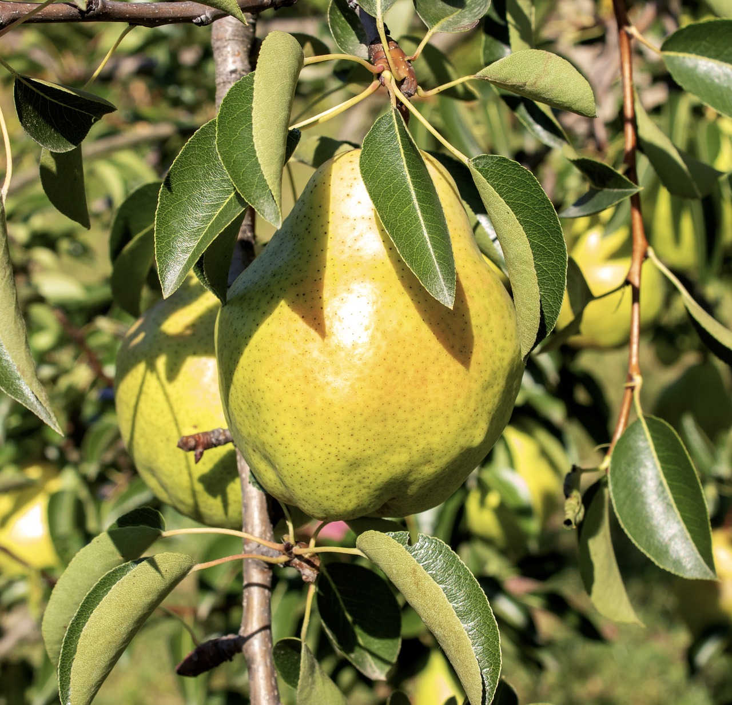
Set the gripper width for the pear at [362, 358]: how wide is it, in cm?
About 8 cm.
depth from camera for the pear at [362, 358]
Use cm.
About 30 cm.
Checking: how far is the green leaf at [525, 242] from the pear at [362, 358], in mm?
About 52 mm.
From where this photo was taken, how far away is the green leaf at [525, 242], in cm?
About 30 cm.
